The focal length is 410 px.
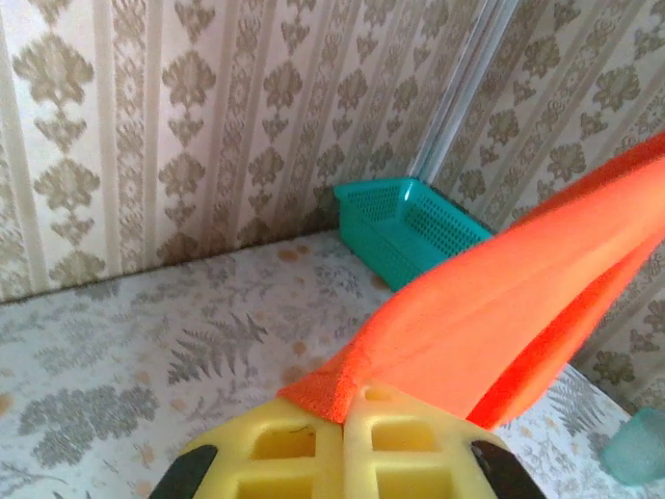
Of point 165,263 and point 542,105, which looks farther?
point 542,105

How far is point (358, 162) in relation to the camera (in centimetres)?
80.8

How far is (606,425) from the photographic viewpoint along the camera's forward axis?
0.648 m

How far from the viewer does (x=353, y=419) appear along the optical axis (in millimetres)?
70

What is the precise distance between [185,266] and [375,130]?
0.430 meters

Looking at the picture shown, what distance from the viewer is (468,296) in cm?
10.0

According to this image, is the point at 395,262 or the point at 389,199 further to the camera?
the point at 389,199

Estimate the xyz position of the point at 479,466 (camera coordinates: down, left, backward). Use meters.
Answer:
(0.031, -0.020, -0.057)

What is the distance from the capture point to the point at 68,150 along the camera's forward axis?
0.461 meters

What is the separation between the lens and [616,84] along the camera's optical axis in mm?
653

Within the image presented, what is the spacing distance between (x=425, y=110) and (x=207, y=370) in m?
0.650

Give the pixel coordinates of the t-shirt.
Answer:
[520,301]

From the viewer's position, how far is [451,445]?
0.062m

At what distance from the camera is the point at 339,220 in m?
0.889

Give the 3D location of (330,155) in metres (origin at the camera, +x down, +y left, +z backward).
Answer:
(-0.174, 0.009, -0.744)

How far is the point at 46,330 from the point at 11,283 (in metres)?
0.078

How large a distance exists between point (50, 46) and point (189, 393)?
40.1cm

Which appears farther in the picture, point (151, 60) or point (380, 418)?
point (151, 60)
